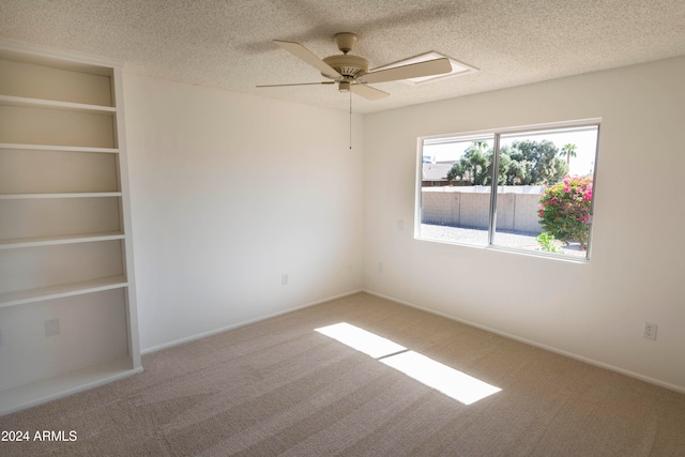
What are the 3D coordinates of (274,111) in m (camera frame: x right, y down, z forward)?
(-0.73, -1.25, 3.92)

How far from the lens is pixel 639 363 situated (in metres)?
2.87

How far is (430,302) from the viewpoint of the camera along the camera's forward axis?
431 cm

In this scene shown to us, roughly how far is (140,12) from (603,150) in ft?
11.1

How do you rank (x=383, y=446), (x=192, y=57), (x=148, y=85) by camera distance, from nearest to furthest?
(x=383, y=446), (x=192, y=57), (x=148, y=85)

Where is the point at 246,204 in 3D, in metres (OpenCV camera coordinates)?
(-1.01, -0.25, 3.83)

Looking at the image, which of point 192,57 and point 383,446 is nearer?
point 383,446

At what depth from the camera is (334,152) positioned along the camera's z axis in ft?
15.0

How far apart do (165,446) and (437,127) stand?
3.72m

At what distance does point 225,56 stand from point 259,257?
6.85ft

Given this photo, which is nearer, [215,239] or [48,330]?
[48,330]

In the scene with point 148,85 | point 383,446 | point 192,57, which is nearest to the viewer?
point 383,446

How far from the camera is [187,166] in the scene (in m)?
3.38

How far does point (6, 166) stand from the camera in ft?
8.36

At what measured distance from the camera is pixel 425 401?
2580 millimetres

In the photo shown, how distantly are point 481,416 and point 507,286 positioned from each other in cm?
156

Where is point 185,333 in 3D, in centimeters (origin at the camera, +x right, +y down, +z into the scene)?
(-151, 101, 351)

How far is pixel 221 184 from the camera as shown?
3.62m

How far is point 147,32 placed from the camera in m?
2.18

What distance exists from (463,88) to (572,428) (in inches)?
113

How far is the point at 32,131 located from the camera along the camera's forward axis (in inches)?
104

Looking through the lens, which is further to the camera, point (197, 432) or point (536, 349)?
point (536, 349)

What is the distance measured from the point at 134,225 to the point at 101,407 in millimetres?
1403
